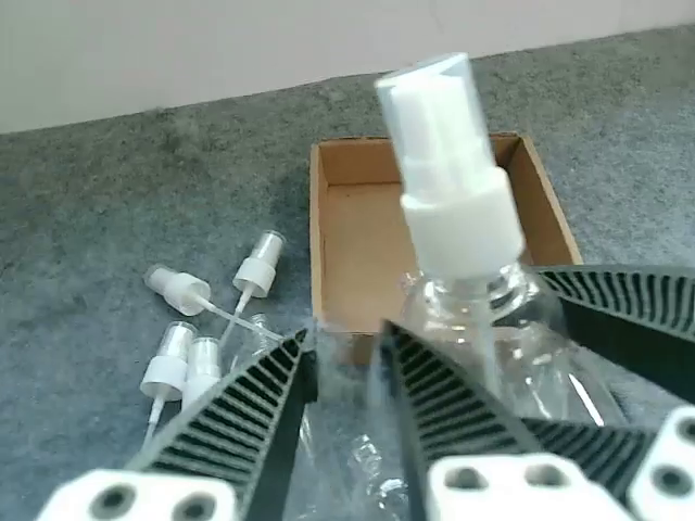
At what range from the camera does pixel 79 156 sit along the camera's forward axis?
0.523 meters

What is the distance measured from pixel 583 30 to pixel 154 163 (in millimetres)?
566

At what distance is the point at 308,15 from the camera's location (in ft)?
1.821

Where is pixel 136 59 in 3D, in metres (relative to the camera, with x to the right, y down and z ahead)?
(-0.231, -0.219, 0.543)

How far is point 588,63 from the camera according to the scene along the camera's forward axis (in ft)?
1.986

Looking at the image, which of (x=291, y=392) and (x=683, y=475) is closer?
(x=683, y=475)

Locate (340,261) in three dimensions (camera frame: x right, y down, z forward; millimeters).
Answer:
(-5, 3, 416)

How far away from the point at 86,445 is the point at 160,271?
0.138 meters

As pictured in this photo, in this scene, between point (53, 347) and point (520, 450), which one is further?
point (53, 347)

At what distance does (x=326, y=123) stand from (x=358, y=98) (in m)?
0.061

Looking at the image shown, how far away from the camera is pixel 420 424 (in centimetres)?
9.6

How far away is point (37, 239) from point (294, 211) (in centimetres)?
23.3

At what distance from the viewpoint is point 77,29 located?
0.506 m

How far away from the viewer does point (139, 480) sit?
0.251ft

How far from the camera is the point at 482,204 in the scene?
5.10 inches

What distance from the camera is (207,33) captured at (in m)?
0.542
